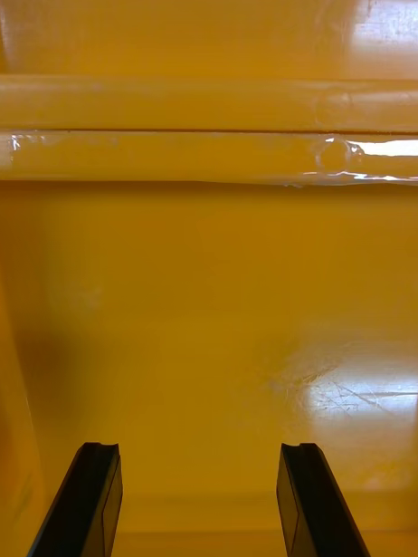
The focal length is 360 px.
- What's the depth to the surface at 77,120? A rough figure will do.
- The distance between the lens and the surface at 77,120 is 4 inches.
- Please estimate how far the surface at 351,113 lies from the surface at 80,252. A rough figure will do.
- Measured in 3D, the distance from the surface at 351,113 to the surface at 80,252 is 6 inches.
- From the camera, how far is the surface at 351,113? A rough figure will do.
- In this image, the depth of the surface at 351,113 is roughly 4 inches.
- Say the depth of the surface at 213,404. A rough figure will do.
- The range from the camera to the surface at 213,404 is 9 inches.
- Could you check if the surface at 80,252 is closer to the camera than 3 inches? Reply YES or NO.
- NO
- the depth at the surface at 270,194? A rough figure will do.
- In camera coordinates, the surface at 270,194 has a depth of 7 inches.
- Report the point-to-point distance between the surface at 263,130 and the surface at 270,194. A rough figure will do.
- The estimated distance from the surface at 270,194 to the surface at 263,130 is 3 inches.
- quick check: the surface at 400,253 or the surface at 263,130 closer to cam?
- Between the surface at 400,253 and the surface at 263,130, the one closer to the camera is the surface at 263,130.
